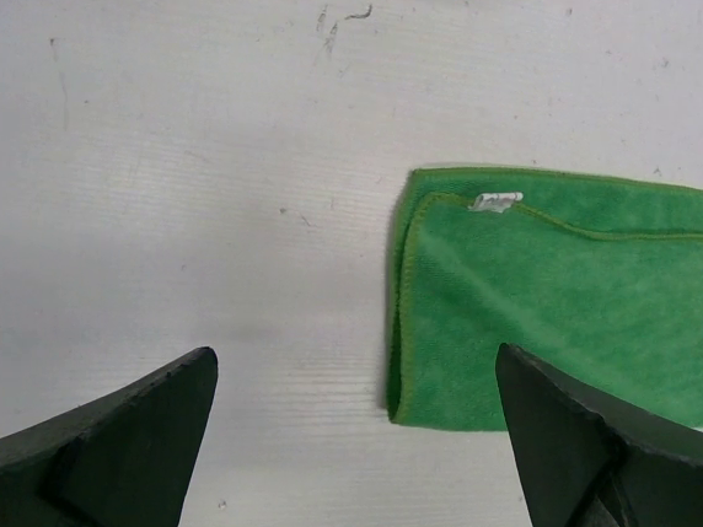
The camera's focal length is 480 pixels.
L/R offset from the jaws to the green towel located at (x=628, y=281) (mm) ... 163 right
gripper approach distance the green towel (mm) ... 114
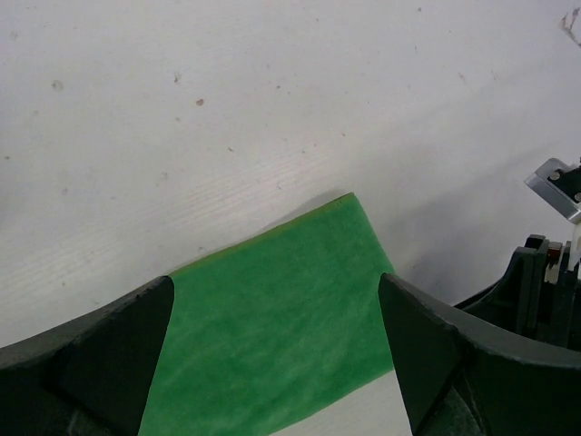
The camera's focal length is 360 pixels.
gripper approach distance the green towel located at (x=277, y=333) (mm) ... 52
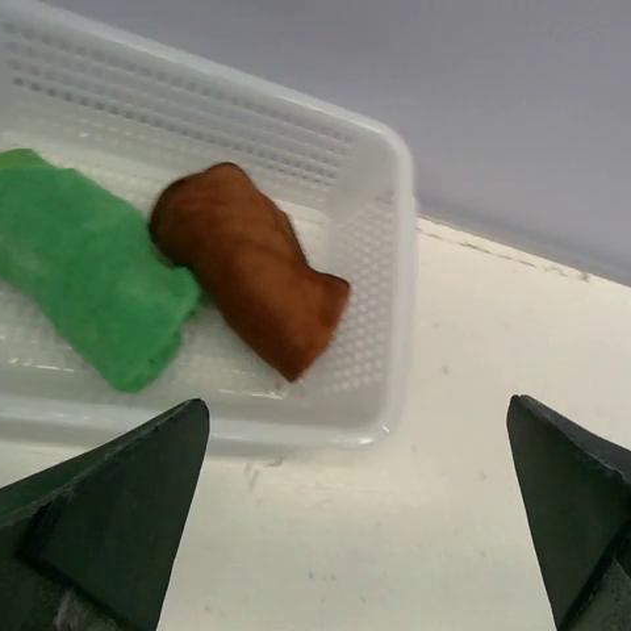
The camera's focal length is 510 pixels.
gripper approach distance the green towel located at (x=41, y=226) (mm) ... 179
